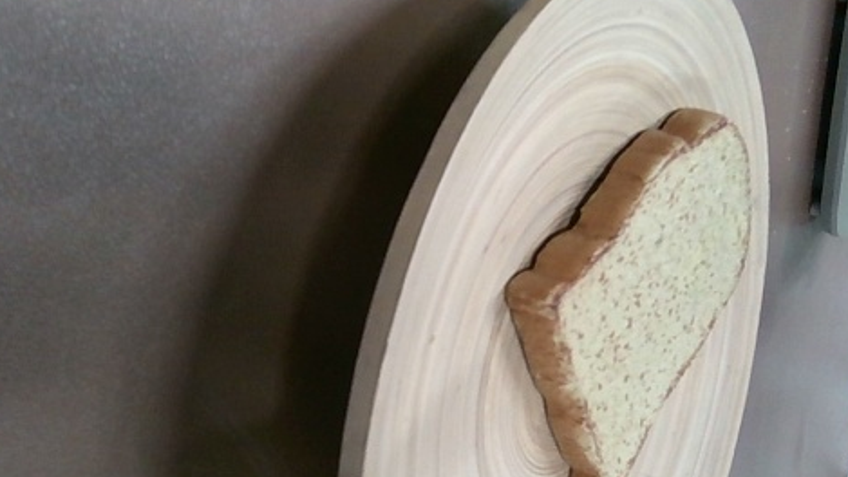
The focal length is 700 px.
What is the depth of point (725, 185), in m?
0.285
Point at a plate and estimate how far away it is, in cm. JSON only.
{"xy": [474, 311], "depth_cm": 20.6}
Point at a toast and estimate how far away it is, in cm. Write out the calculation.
Position in the image: (653, 291)
Opposite edges: (546, 417), (718, 116)
Apparent size = sqrt((718 - 546)**2 + (417 - 116)**2) = 347 px
Physical size ~ 13.4 cm
Depth = focal length * physical size / apparent size = 700 * 13.4 / 347 = 27.0 cm
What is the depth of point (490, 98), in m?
0.161
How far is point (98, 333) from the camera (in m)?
0.138
